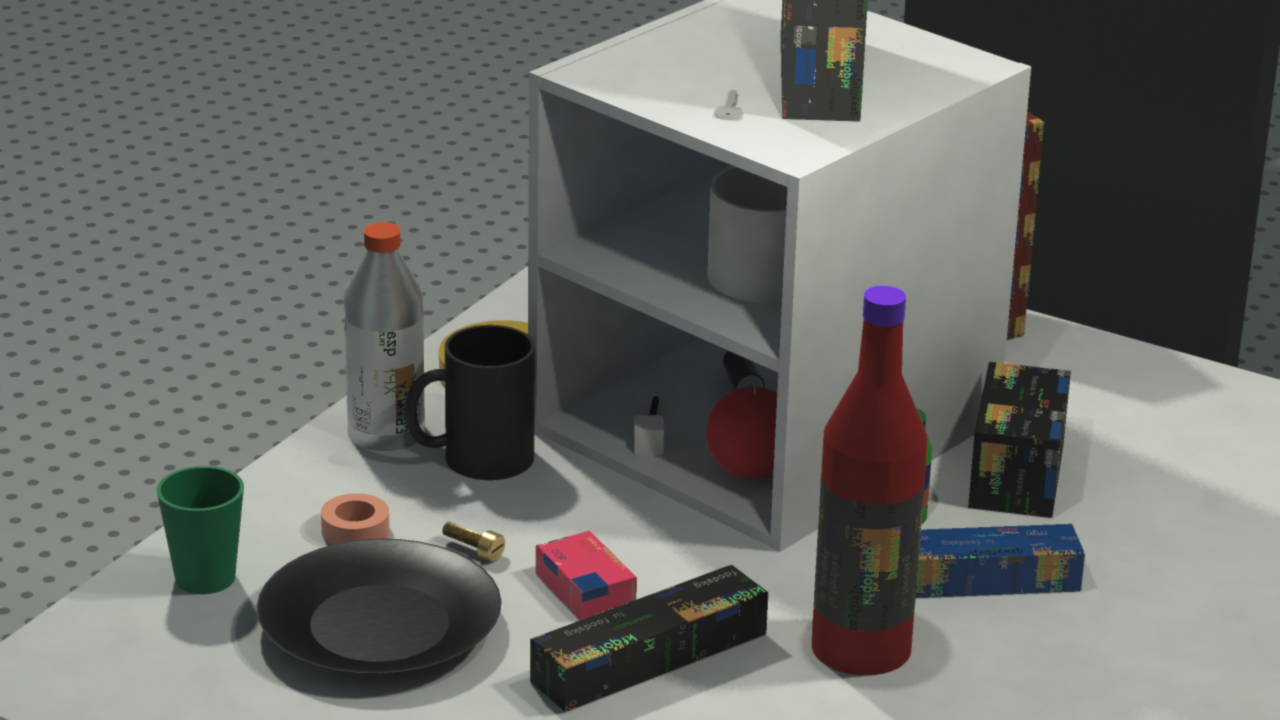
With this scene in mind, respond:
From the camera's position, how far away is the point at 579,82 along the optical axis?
2451mm

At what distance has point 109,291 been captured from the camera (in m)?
4.50

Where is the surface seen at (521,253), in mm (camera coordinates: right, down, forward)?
(-177, -160, 4638)

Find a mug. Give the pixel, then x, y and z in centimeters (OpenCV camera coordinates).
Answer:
(483,402), at (-12.7, 3.5, 251.4)

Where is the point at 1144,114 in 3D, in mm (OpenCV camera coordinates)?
(662, -322, 4062)

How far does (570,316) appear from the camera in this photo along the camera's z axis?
2.60 metres

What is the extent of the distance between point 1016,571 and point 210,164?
106.51 inches

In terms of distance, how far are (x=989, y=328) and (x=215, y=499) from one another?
66.3cm

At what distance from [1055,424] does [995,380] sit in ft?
0.27

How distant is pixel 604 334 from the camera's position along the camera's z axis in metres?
2.64

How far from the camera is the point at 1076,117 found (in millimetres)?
4117

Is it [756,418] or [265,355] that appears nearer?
[756,418]

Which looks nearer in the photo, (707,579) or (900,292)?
(900,292)

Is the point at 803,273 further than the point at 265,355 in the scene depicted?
No

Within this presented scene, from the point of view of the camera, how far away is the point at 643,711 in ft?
7.44

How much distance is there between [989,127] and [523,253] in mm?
2204

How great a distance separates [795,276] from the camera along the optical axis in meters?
2.35

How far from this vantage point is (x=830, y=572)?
2.29 m
